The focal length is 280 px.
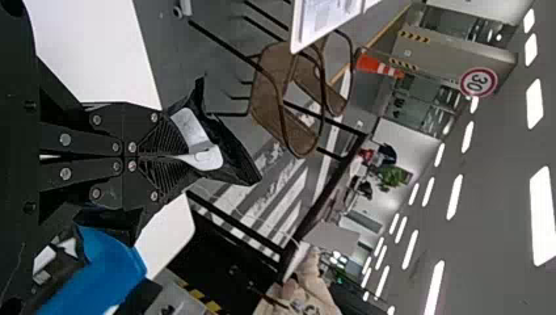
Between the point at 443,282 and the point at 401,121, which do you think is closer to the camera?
the point at 443,282

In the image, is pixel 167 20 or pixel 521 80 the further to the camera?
pixel 521 80

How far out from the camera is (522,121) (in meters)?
4.524

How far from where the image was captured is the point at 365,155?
6.807 ft

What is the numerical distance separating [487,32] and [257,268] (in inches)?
390.99

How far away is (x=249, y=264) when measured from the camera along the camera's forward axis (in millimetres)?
1727

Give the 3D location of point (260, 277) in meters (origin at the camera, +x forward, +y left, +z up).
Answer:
(1.697, 0.108, -0.727)

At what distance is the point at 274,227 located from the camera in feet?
15.536

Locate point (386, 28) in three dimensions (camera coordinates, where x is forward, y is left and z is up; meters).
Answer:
(6.033, -2.306, 2.746)

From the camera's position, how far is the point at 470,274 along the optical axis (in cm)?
379.3

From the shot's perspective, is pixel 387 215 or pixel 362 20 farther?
pixel 387 215

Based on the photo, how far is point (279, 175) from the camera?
383.0 centimetres

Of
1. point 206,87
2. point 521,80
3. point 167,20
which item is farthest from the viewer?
point 521,80

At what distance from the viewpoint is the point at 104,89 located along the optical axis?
42.1cm

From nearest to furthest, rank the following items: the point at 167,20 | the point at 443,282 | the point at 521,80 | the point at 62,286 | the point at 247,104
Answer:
the point at 62,286 → the point at 167,20 → the point at 247,104 → the point at 443,282 → the point at 521,80

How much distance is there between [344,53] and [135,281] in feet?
14.379

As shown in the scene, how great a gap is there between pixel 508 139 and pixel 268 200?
4.170m

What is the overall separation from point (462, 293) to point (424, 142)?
7.173 m

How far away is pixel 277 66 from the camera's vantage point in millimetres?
1552

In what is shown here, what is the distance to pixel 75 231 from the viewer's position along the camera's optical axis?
17.88 inches

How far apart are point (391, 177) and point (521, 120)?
527.5 centimetres

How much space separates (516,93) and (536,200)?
3.349m

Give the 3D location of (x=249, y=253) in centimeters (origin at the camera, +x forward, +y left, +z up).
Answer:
(174.5, 17.6, -60.1)
